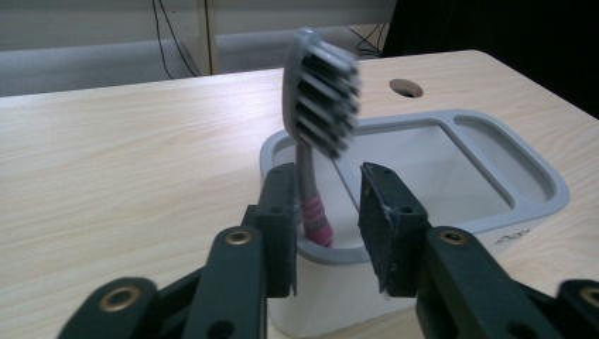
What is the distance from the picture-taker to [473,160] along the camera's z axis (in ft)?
0.536

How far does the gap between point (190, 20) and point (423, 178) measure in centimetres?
132.2

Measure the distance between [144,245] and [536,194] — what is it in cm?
24.9

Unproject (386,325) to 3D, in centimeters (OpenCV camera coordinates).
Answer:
(5.9, 10.5, 20.6)

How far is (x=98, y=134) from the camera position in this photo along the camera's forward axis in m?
0.292

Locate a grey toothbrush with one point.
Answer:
[315,127]

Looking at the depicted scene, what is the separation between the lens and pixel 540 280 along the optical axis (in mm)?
246

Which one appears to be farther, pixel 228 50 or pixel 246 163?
pixel 228 50

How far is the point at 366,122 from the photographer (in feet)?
0.556

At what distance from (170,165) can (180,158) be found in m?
0.012

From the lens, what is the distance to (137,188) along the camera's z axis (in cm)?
25.6

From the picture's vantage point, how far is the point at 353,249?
0.105 metres

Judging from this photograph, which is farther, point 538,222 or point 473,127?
point 473,127

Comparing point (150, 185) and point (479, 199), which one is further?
point (150, 185)

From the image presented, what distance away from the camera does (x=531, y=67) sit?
3.380 feet

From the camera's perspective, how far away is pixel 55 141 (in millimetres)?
279

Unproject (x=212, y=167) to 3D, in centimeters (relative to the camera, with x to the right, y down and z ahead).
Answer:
(-8.0, -0.2, 28.3)

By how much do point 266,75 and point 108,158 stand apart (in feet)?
0.711
